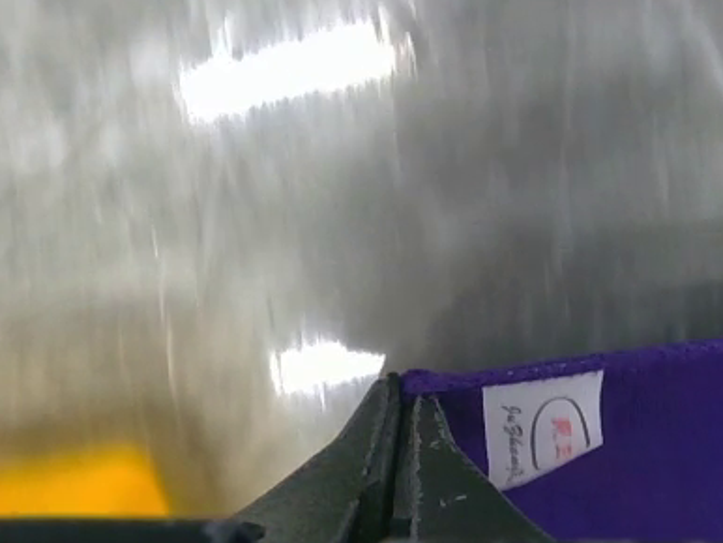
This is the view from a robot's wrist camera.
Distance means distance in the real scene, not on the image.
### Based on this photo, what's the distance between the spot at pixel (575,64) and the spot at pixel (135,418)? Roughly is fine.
Approximately 5 inches.

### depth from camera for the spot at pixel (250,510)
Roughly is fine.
It's roughly 3 inches from the lens.

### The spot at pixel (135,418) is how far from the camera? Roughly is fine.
Approximately 7 inches.

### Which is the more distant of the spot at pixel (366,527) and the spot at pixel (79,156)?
The spot at pixel (79,156), I'd say.

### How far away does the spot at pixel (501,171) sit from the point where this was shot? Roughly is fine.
Roughly 6 inches from the viewpoint.

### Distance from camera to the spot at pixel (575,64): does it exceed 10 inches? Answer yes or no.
No.

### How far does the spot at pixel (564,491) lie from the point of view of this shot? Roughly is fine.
About 7 inches from the camera.

